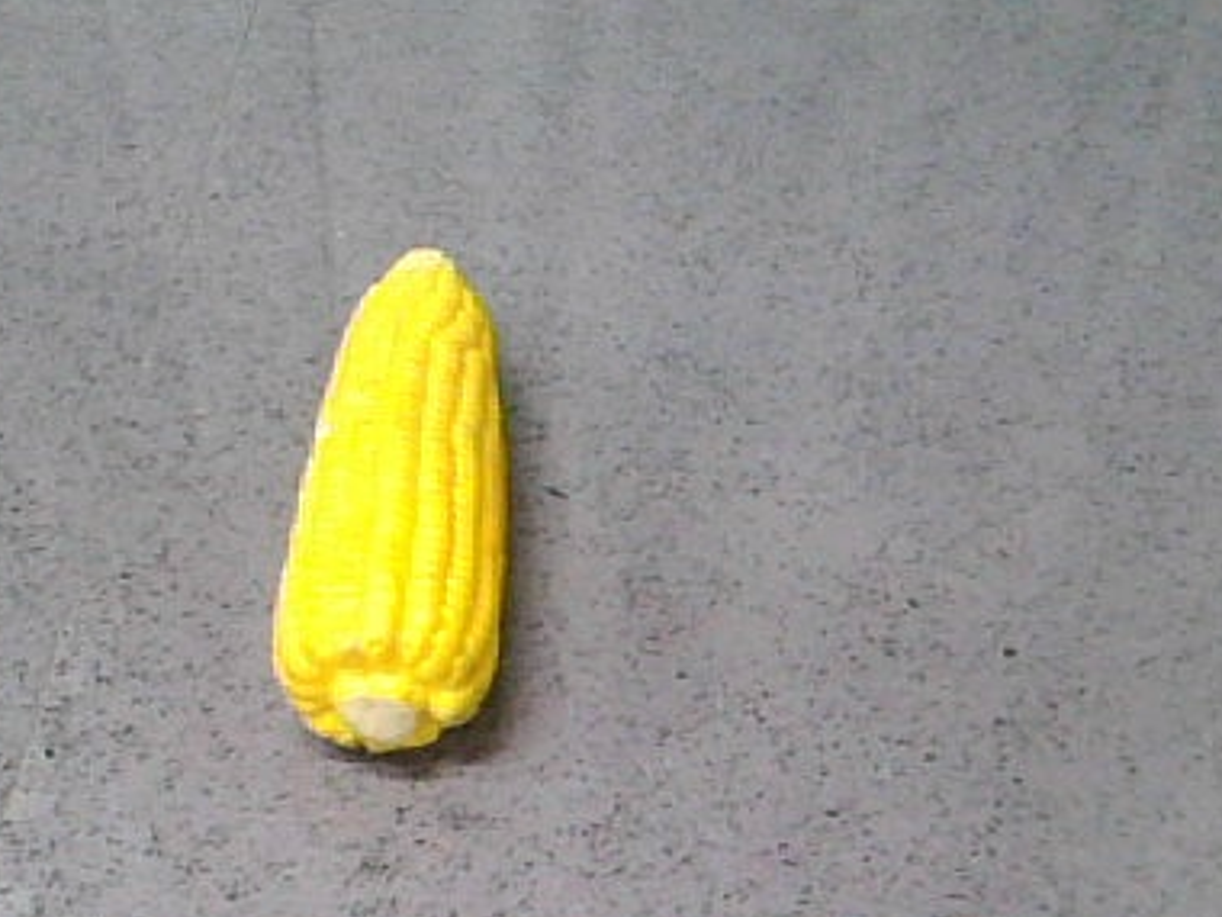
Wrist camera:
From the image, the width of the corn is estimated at 0.050 meters.
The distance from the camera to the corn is 0.349 meters.
